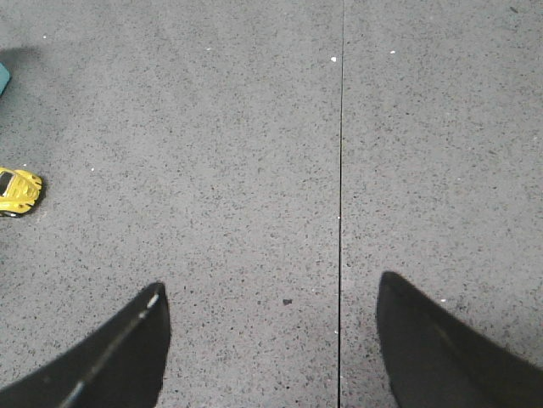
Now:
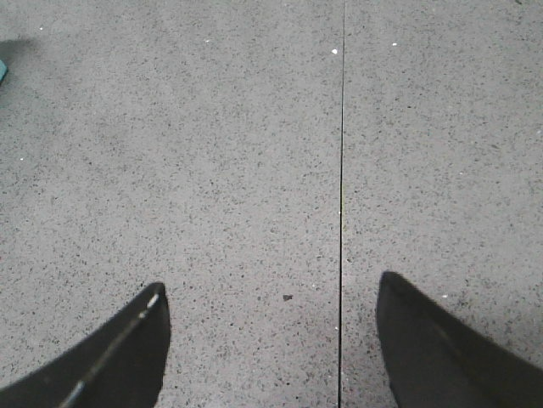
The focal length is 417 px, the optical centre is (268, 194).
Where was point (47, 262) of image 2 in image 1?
[50, 267]
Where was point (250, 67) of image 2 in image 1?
[251, 75]
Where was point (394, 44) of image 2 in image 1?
[393, 52]
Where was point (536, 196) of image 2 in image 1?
[533, 201]
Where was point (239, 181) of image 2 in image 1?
[240, 186]
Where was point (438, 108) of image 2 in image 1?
[435, 114]
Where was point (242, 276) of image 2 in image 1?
[242, 281]
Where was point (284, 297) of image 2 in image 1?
[284, 301]
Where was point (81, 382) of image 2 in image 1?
on the gripper
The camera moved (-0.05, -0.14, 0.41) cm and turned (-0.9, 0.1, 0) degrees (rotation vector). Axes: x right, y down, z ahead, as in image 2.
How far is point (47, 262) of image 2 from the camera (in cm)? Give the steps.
In image 1: (50, 267)
Lens distortion: small
Corrected for the turn = (50, 267) rotated by (0.9, -0.1, 0) degrees = (50, 260)
Disparity in x = 50 - 47 = 3 px, too small to triangulate
Depth ≈ 38.4 cm
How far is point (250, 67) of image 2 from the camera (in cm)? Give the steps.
In image 1: (251, 75)
Lens distortion: small
Corrected for the turn = (251, 75) rotated by (0.9, -0.1, 0) degrees = (250, 68)
Disparity in y = 68 - 67 = 1 px, too small to triangulate
Depth ≈ 44.8 cm
